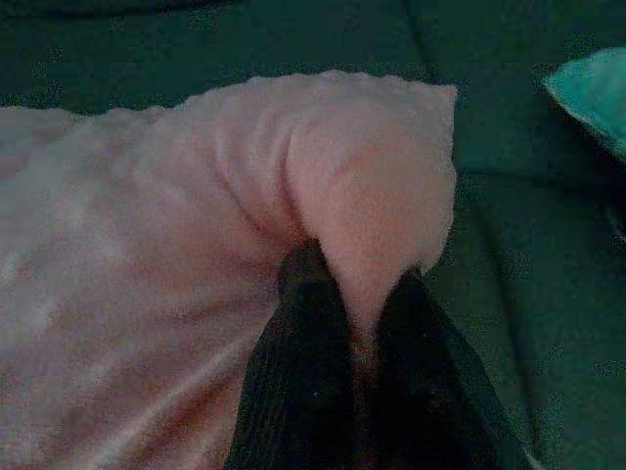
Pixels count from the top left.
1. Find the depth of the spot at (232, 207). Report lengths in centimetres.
10.9 cm
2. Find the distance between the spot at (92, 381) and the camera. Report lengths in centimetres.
7.9 cm
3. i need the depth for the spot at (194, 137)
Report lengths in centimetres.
12.5 cm
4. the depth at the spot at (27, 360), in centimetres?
8.0 cm
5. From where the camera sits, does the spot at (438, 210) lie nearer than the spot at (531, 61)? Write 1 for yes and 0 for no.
1
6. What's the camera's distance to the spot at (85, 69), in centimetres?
33.7 cm
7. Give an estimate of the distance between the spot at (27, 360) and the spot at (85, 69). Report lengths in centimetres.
33.4 cm
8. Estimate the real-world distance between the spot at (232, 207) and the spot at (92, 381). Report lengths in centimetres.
5.2 cm
